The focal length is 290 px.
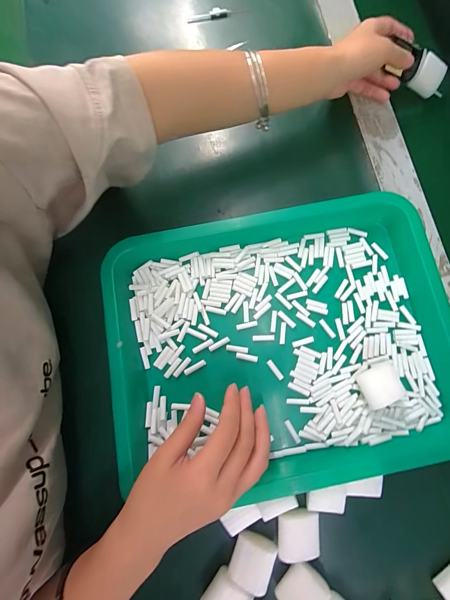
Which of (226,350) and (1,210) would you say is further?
(226,350)

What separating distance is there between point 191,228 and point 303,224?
0.12m

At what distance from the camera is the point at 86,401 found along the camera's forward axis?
355 mm

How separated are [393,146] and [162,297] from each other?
32.9 cm

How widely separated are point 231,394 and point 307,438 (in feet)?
0.33

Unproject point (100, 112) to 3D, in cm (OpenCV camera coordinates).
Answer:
(-9.0, -14.1, 22.9)

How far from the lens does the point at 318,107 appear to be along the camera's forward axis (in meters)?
0.35

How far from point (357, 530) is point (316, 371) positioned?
164 millimetres

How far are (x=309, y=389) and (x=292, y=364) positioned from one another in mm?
29

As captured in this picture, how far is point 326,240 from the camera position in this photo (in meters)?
0.31

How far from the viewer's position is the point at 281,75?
282mm

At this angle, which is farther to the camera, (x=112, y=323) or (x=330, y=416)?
(x=112, y=323)

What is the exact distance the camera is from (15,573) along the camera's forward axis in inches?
8.01

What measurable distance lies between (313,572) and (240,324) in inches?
9.15

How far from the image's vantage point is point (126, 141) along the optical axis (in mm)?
247

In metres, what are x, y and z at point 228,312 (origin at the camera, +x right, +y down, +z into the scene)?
(0.009, 0.013, 0.309)

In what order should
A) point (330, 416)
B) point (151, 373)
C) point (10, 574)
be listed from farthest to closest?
point (151, 373) > point (330, 416) > point (10, 574)

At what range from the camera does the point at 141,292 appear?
31.6cm

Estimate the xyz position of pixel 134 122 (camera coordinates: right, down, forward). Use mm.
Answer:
(-70, -146, 246)

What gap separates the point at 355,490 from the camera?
0.26m

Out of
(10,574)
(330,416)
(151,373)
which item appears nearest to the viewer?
(10,574)

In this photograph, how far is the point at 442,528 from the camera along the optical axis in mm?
258

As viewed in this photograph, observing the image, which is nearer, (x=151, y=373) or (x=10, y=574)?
(x=10, y=574)
